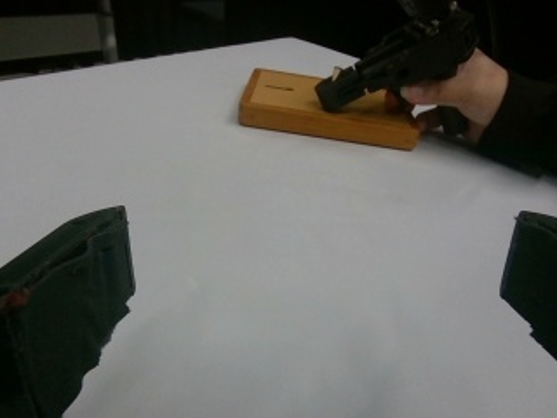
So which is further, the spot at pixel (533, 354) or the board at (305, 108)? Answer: The board at (305, 108) is the more distant one.
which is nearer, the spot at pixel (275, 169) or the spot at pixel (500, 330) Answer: The spot at pixel (500, 330), by the look of it.
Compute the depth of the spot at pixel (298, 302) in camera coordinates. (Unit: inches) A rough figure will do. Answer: Approximately 8 inches.
